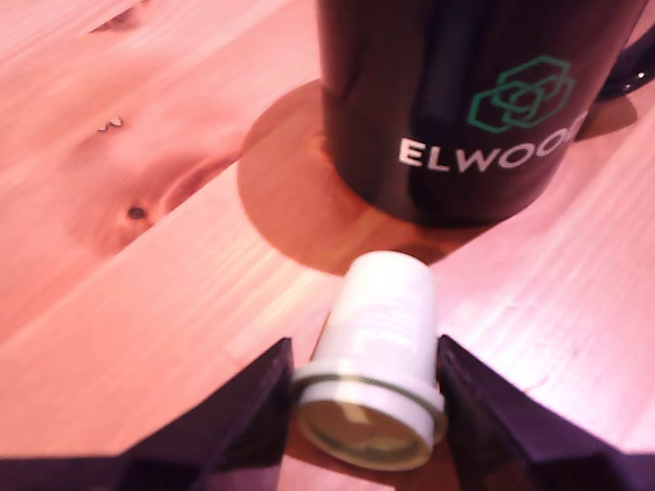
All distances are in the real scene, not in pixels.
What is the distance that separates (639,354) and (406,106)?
9.2cm

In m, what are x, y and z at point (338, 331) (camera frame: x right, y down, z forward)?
(0.002, 0.017, 0.105)

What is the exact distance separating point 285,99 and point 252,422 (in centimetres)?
12.9

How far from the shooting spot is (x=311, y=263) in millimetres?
161

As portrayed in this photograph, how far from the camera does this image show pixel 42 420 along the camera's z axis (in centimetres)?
14.1

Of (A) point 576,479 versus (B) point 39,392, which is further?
(B) point 39,392

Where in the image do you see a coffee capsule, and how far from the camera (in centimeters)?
(377,361), 9.7 centimeters

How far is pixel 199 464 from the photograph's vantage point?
79 mm

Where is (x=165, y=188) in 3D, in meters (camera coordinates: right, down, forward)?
(-0.053, -0.019, 0.176)

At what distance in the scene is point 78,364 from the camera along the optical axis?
5.81 inches

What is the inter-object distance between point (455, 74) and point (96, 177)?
0.124 m

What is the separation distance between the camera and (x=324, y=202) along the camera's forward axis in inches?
6.75

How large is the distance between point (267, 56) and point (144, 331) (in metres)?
0.115

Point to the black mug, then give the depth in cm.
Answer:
(478,81), 11.4 cm

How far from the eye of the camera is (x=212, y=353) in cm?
14.8

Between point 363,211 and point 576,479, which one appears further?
point 363,211

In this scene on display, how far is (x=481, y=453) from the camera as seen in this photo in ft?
0.316

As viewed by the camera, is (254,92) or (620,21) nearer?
(620,21)

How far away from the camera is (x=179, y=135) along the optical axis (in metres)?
0.187
